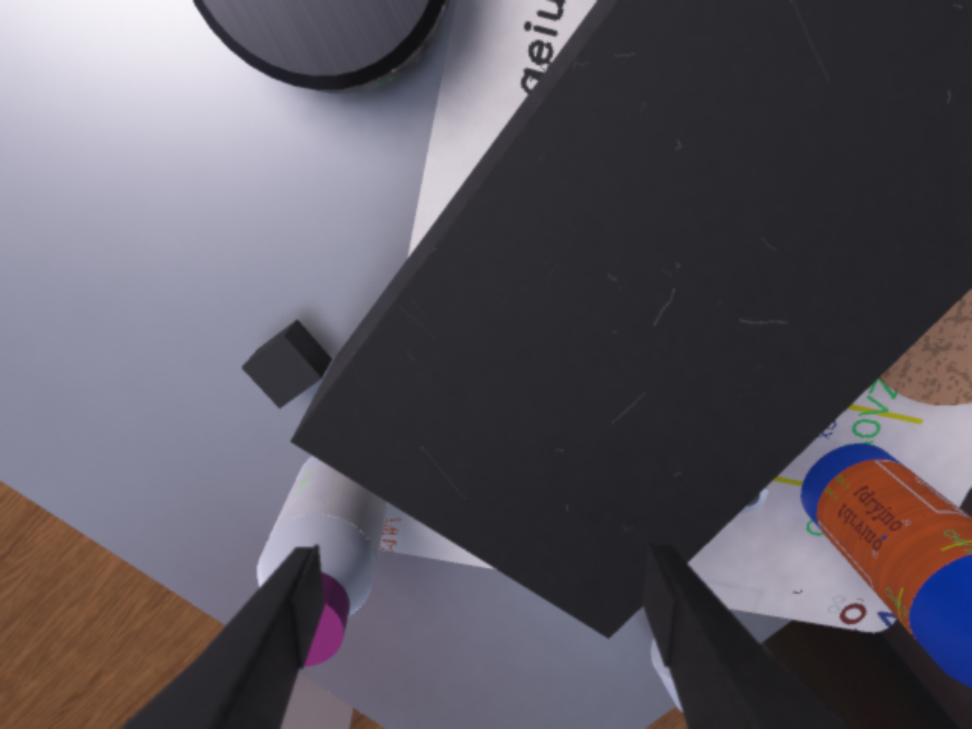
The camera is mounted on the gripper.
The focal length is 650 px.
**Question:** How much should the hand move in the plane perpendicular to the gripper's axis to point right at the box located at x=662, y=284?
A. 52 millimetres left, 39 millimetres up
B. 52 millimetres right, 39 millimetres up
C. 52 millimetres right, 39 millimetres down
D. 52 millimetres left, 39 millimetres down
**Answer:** B

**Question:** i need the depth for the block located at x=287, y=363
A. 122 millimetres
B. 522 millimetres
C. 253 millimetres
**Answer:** C

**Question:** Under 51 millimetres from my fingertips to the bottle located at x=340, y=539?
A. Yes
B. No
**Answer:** B

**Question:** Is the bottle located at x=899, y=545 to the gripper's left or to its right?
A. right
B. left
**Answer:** A

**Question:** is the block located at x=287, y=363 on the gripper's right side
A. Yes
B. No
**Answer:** B

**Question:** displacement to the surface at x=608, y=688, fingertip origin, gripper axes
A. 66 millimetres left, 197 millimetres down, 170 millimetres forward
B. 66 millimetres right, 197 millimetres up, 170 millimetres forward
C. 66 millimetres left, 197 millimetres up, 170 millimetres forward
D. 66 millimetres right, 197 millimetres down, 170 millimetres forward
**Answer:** D

